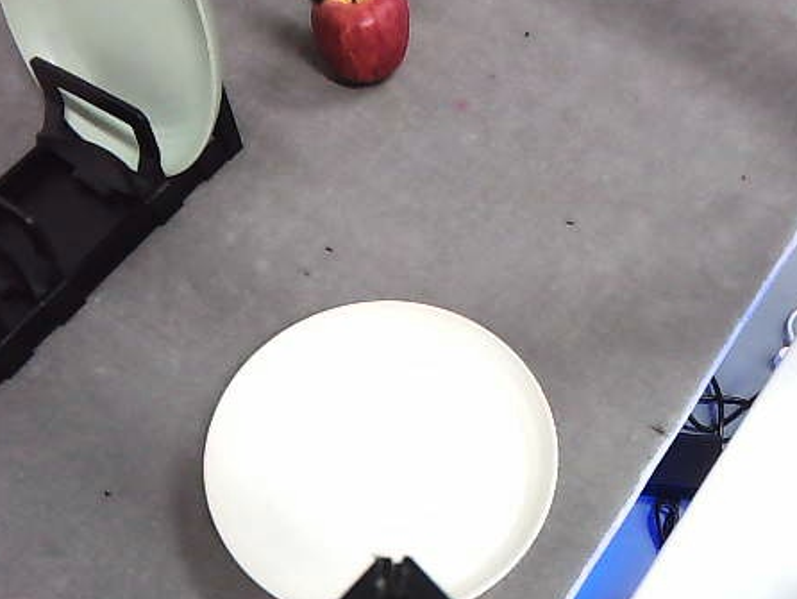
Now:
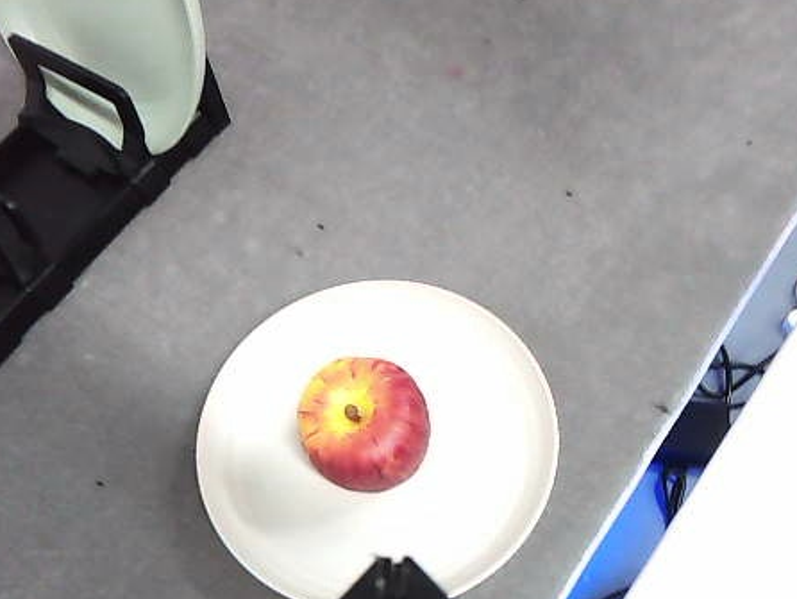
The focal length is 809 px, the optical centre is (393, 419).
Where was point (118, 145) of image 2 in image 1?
[134, 166]
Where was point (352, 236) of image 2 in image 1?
[359, 259]
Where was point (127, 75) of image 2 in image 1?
[145, 99]
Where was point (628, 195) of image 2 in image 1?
[626, 225]
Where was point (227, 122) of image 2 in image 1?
[240, 147]
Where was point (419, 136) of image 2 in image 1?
[425, 165]
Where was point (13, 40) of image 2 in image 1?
[34, 62]
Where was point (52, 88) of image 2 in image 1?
[71, 110]
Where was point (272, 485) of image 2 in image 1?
[277, 497]
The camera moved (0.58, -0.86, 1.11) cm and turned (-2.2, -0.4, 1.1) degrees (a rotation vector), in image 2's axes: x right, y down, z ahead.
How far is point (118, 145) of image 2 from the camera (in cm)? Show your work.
In image 1: (134, 166)
Lens distortion: small
With the camera's turn undone = (134, 166) rotated by (2.2, 0.4, -1.1) degrees = (132, 137)
Parallax in x = 132 - 118 = 14 px
Pixels from centre = 132 - 393 = -261 px
Depth = (focal length * move right - pixels from centre * move ahead) / parallax = (809 * 0.58 - (-261) * 1.11) / 14 = (469.22 - (-289.71)) / 14 = 758.93 / 14 = 54.2 cm
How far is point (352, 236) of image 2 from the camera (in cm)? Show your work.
In image 1: (359, 259)
Lens distortion: small
With the camera's turn undone = (359, 259) rotated by (2.2, 0.4, -1.1) degrees = (361, 227)
Parallax in x = 361 - 352 = 9 px, too small to triangulate
Estimated depth ~ 53.2 cm
